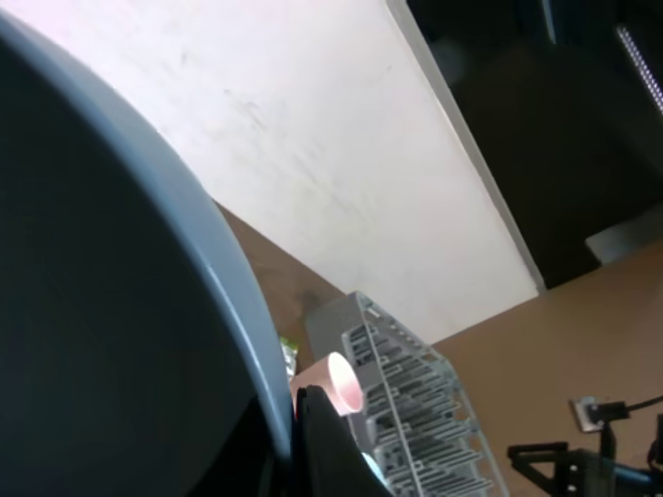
Find the distance between the point at [600, 120] and the camera.
about 815 mm
From this vantage point, how far off is the point at [170, 126]?
about 569 mm
Range to the point at [658, 441]?
about 559 mm
